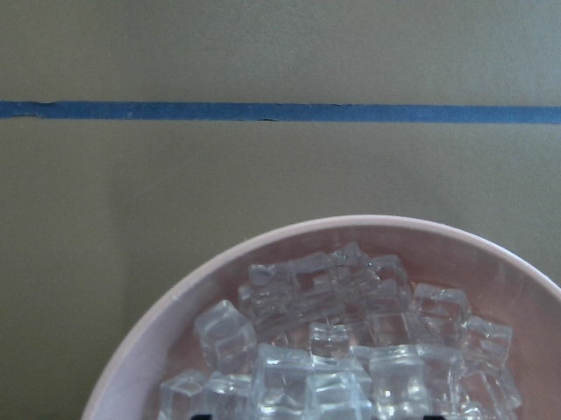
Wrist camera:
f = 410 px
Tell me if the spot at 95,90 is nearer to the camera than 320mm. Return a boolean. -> True
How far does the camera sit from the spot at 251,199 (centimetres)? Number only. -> 23.1
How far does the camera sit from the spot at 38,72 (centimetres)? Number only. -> 22.4
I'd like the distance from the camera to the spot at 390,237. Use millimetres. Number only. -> 156
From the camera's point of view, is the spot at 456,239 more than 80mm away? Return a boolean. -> True
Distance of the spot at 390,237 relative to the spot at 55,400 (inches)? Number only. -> 8.1
